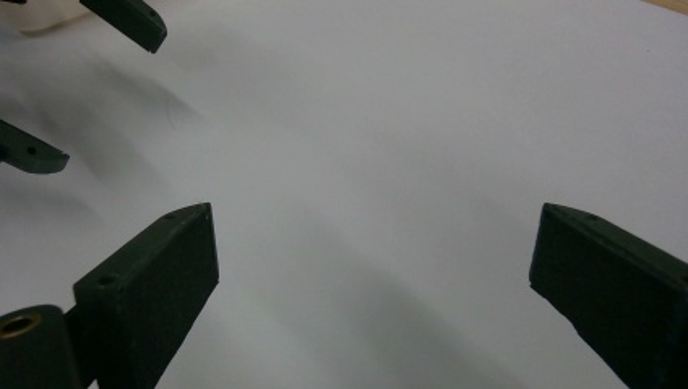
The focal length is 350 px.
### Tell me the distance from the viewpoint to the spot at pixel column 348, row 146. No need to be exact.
20 cm

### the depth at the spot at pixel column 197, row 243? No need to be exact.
8 cm

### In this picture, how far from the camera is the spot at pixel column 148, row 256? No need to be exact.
7 cm

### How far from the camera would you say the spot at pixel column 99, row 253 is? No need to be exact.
16 cm

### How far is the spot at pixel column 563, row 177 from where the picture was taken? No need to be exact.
18 cm

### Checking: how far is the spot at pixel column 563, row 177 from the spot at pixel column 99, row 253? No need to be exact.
23 cm

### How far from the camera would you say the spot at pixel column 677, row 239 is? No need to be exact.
16 cm

